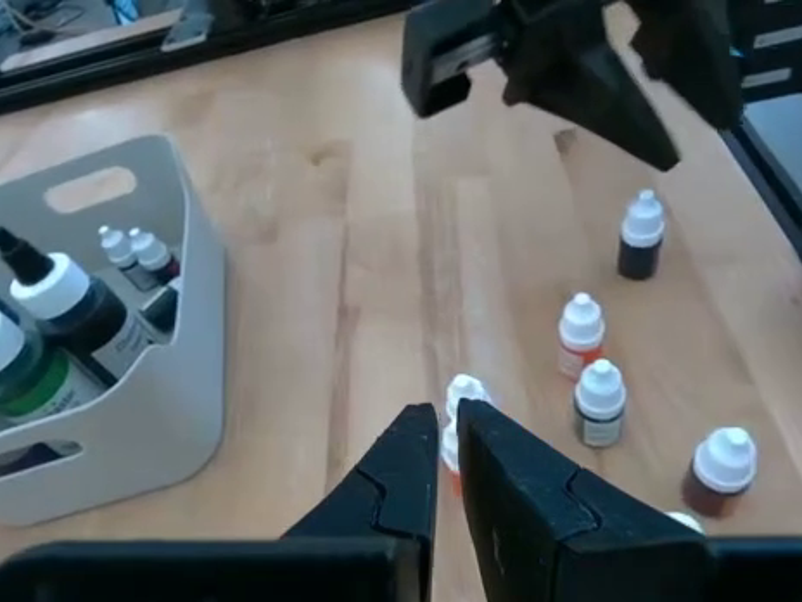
Q: Suppose the robot is aiming for the small bottle @ [600, 388] but is positioned above the white cap @ [723, 466] by mistake. To fix this, should it move left or right?
(1) right
(2) left
A: 2
Q: To tow the white cap @ [723, 466] further from the centre of the photo, which side of it should the rope be tied to, right or left?
(1) right
(2) left
A: 1
Q: To grab the small bottle @ [600, 388], should the operator jog the gripper to the left or right, as seen in the camera image?
(1) right
(2) left
A: 1
